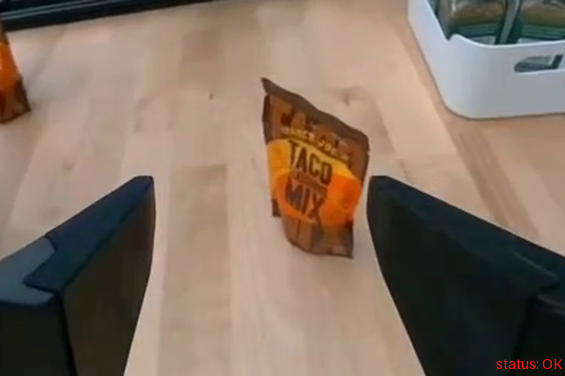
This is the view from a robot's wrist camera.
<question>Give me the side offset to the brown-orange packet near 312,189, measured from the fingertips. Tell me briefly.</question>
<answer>About 5.1 centimetres right, I think.</answer>
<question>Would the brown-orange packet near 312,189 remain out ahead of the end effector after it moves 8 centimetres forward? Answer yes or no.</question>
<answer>yes</answer>
